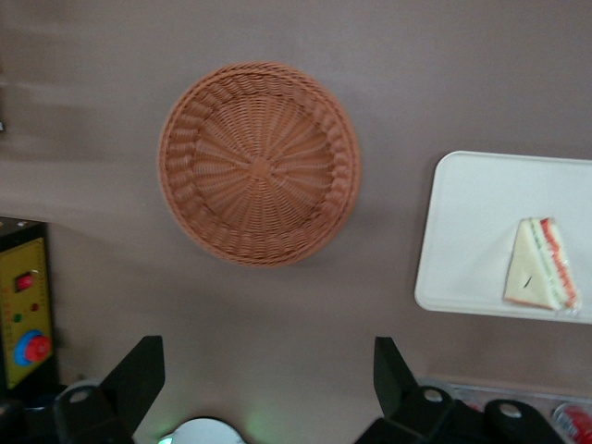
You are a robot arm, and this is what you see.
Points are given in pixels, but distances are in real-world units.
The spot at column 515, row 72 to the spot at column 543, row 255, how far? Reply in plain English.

The spot at column 543, row 255 lies at a distance from the spot at column 515, row 72 of about 27.3 centimetres.

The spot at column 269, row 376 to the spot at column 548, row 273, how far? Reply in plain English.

The spot at column 548, row 273 lies at a distance from the spot at column 269, row 376 of about 49.4 centimetres.

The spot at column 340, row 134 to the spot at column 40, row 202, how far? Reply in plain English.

The spot at column 40, row 202 lies at a distance from the spot at column 340, row 134 of about 51.5 centimetres.

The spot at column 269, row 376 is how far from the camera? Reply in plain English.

As far as I can tell, the spot at column 269, row 376 is 67.2 centimetres from the camera.

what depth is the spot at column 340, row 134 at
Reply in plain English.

From the lens, the spot at column 340, row 134 is about 50.0 centimetres away.

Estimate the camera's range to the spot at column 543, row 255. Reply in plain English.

From where the picture was taken, the spot at column 543, row 255 is about 53.6 centimetres away.

